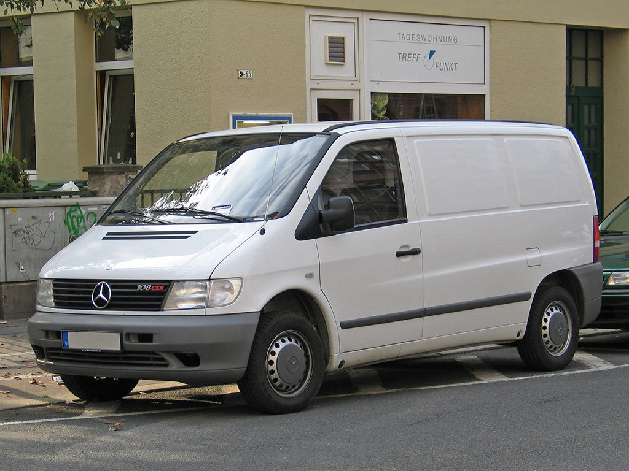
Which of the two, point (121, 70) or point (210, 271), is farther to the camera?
point (121, 70)

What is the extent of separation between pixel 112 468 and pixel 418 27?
20612mm

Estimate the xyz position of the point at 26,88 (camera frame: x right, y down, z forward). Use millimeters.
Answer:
(-4853, -2486, 28807)

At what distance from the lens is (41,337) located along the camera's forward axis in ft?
37.4

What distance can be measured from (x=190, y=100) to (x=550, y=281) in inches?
468

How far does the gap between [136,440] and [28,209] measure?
397 inches

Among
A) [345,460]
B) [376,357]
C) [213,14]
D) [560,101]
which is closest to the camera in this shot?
[345,460]

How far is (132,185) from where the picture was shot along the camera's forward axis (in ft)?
43.9

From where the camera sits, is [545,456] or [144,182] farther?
[144,182]

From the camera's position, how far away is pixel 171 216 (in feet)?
39.0

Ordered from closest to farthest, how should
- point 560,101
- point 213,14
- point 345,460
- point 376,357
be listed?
point 345,460 → point 376,357 → point 213,14 → point 560,101

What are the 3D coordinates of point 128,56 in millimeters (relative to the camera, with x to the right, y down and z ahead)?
(-2964, -2856, 27305)

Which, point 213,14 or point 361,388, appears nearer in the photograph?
point 361,388

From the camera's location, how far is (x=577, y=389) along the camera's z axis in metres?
12.8

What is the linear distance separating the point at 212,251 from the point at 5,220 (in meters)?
9.37

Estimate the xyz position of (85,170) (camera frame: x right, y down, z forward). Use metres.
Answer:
(-3.02, -0.85, 22.56)

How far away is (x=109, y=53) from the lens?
2767 cm

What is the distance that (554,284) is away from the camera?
574 inches

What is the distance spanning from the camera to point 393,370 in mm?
14876

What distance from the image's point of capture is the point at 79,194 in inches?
877

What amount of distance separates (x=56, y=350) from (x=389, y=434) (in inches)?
96.3

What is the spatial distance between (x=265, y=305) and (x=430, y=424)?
131 cm

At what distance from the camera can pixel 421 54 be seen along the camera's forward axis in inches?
1143
